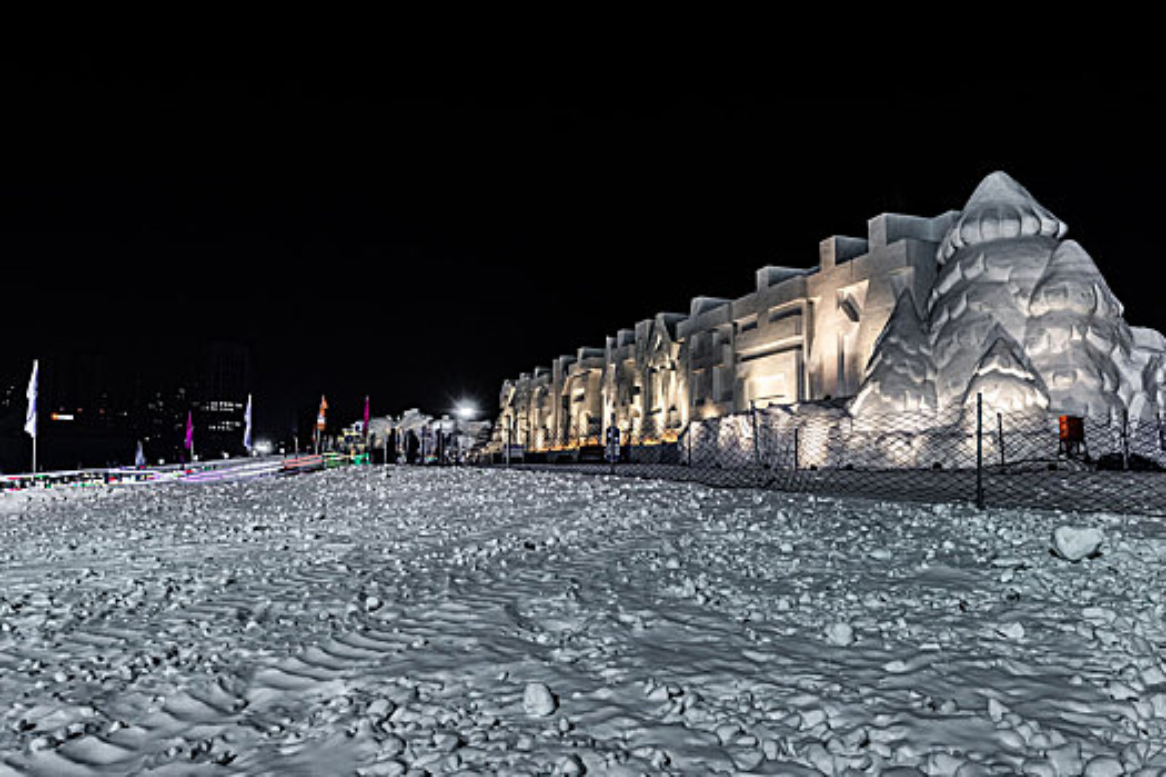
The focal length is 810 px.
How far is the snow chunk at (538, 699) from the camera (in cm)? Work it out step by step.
Edges: (522, 699), (558, 699)
Actual size ≈ 24.2 cm
Apparent size = 558 - 522 = 36 px
Distance from the camera = focal length · actual size / apparent size = 810 · 24.2 / 36 = 544.5 cm
